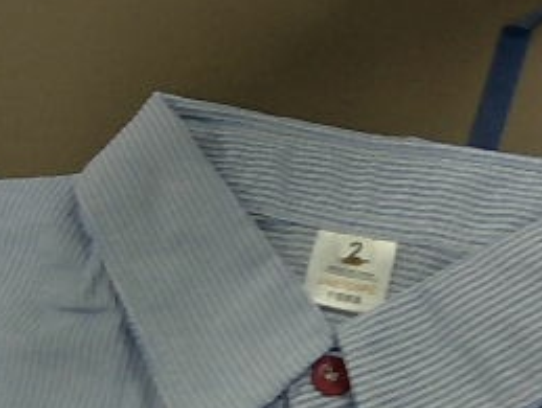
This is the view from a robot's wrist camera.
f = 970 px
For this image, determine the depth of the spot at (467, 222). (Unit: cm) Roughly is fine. 30 centimetres
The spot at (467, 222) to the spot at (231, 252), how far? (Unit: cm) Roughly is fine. 7 centimetres
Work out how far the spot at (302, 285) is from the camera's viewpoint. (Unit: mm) 298 millimetres
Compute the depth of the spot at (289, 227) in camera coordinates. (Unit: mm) 309 millimetres
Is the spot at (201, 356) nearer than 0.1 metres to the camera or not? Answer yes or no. no
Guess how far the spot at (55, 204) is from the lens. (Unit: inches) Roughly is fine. 13 inches
